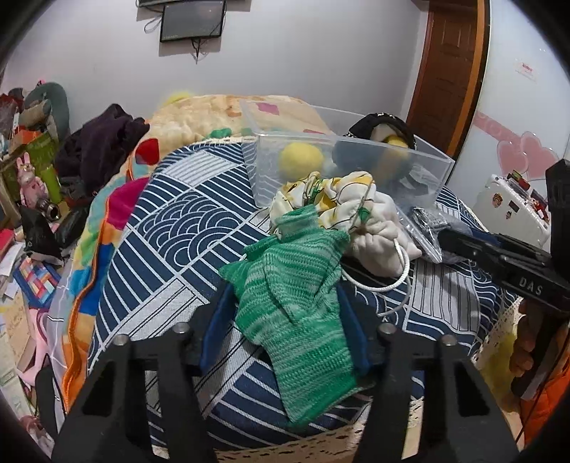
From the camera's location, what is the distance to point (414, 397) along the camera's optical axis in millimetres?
82

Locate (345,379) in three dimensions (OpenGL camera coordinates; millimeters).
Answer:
(26, -64, -75)

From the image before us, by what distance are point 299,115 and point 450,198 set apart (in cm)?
27.6

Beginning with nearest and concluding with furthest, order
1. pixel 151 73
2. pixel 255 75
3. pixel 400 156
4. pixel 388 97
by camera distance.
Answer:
pixel 400 156, pixel 151 73, pixel 255 75, pixel 388 97

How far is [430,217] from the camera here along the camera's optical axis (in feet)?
0.523

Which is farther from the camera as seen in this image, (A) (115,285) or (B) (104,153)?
(B) (104,153)

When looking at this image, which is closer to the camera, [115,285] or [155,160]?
[115,285]

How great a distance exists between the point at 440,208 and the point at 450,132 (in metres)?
1.910

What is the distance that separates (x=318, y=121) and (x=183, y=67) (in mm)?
1353

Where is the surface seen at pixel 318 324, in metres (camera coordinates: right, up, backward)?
(0.015, -0.042, -0.091)

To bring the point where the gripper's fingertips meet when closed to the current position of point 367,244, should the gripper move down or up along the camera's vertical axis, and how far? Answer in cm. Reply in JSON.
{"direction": "up", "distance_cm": 2.6}

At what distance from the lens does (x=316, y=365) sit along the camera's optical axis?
8.1cm

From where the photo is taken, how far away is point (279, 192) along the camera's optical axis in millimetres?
178

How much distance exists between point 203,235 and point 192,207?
39mm

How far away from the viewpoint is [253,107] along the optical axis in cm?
26.5

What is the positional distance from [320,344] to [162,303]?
0.097 m

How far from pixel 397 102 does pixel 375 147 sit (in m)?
2.322

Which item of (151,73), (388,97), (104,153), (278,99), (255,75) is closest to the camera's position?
(104,153)

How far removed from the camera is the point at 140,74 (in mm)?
911

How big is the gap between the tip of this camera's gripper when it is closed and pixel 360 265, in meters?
0.065

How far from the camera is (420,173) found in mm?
215

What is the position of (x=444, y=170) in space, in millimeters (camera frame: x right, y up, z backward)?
(204, 78, -220)

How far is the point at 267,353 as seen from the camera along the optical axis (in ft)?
0.337

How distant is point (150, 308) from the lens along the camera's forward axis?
0.111 m

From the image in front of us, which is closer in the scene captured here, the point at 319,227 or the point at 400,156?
the point at 319,227

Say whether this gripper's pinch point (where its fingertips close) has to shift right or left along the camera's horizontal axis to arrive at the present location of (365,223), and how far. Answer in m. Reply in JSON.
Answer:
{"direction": "right", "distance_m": 0.050}

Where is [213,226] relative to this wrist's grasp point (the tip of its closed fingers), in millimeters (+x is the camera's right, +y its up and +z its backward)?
(-58, 38, -43)
